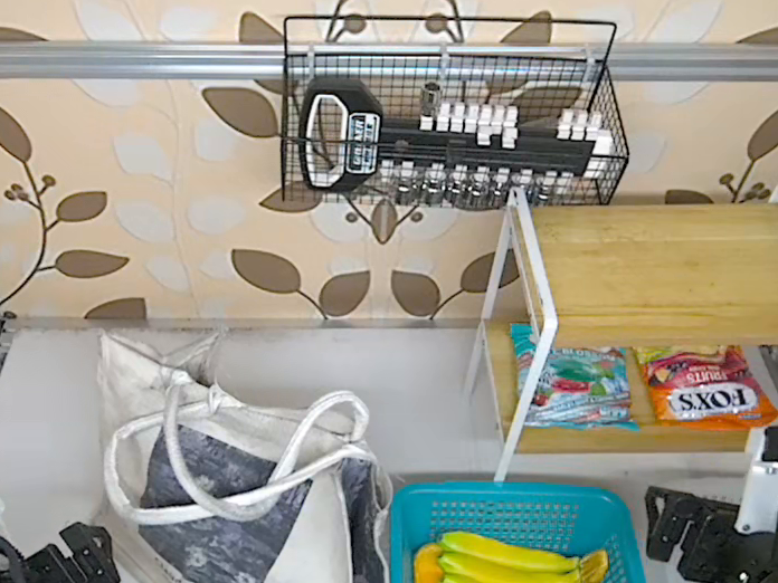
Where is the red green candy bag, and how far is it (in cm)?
(581, 388), 90.5 cm
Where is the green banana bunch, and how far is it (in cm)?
(492, 580), 91.6 cm
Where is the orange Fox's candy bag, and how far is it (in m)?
(693, 389), 0.911 m
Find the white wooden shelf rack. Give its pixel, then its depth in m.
(600, 273), 0.818 m
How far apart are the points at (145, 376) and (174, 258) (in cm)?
41.2
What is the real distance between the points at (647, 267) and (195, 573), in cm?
56.0
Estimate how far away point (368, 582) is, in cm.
85.2
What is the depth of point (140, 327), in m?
1.24
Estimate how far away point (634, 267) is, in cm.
82.7
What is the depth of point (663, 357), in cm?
93.6
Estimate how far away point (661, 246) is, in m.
0.84
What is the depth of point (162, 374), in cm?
80.1
